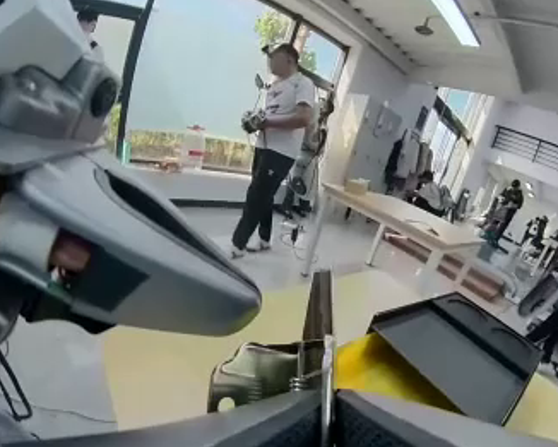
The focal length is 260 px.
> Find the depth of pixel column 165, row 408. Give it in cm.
34.1 cm
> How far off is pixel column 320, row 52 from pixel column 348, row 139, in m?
2.142 m
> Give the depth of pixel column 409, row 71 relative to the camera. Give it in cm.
607.1 cm
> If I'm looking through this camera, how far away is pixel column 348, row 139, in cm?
564.3 cm
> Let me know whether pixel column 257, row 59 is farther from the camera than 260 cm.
yes
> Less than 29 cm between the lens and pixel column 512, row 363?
no
